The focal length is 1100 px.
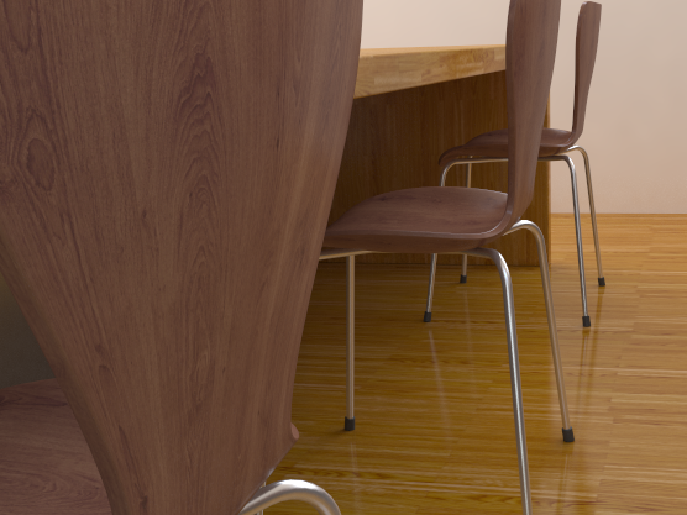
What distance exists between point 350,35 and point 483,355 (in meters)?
1.63

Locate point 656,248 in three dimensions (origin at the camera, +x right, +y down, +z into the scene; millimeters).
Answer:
(927, -26, 3188)

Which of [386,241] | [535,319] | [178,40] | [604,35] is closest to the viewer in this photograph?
[178,40]

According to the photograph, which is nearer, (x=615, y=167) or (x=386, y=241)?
(x=386, y=241)

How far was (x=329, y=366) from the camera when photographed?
2.17 meters

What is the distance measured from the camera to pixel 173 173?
413 mm

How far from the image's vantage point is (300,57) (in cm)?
52

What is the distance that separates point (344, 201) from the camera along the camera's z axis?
316 centimetres

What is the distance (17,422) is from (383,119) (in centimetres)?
241

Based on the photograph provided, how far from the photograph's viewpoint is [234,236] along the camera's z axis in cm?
47

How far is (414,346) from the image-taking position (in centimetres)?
228

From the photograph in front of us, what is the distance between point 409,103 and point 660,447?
1.60m

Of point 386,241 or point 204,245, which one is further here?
point 386,241

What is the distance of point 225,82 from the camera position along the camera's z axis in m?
0.44

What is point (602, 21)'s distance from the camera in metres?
3.75

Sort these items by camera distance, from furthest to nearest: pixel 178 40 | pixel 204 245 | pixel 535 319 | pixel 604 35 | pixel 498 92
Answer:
pixel 604 35 > pixel 498 92 > pixel 535 319 > pixel 204 245 > pixel 178 40

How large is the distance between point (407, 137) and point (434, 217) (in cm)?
151

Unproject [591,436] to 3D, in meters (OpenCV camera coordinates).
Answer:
(0.39, 0.28, 1.71)

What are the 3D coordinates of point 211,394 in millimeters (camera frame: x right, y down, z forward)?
(-58, 61, 490)

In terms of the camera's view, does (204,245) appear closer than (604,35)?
Yes

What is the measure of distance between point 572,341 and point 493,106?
0.93m

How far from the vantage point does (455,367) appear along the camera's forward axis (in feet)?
6.95

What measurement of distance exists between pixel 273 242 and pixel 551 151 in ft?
6.34
